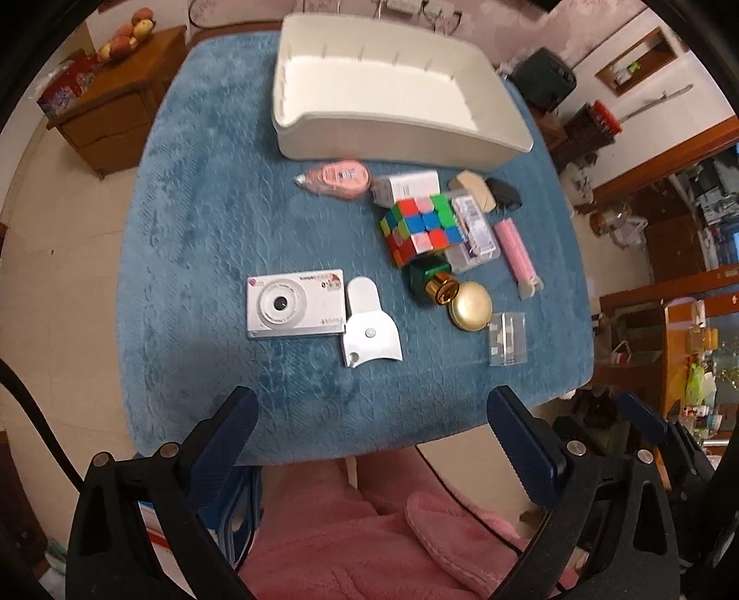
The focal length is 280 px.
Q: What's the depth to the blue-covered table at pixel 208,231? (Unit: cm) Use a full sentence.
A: Relative to the camera, the blue-covered table at pixel 208,231 sits at a depth of 22.6cm.
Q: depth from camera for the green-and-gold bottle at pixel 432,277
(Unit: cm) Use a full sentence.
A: Along the camera's viewing axis, the green-and-gold bottle at pixel 432,277 is 24.3cm out.
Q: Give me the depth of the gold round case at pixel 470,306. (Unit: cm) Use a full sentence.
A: The z-distance from the camera to the gold round case at pixel 470,306 is 26.9cm.
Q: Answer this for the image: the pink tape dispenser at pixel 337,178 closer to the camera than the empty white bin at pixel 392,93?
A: yes
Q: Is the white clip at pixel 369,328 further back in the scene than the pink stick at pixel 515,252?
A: no
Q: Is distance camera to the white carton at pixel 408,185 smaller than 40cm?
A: yes
